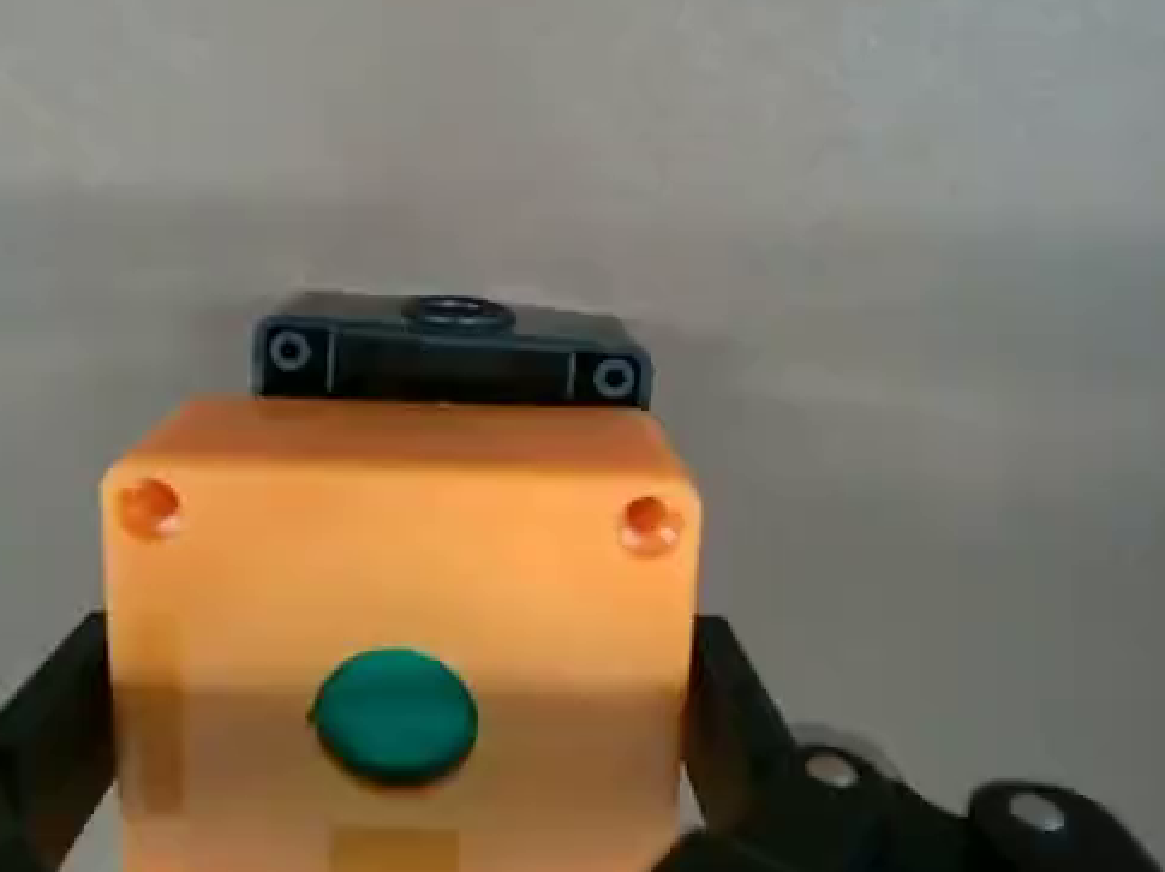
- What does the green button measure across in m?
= 0.020
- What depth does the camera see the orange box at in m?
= 0.119
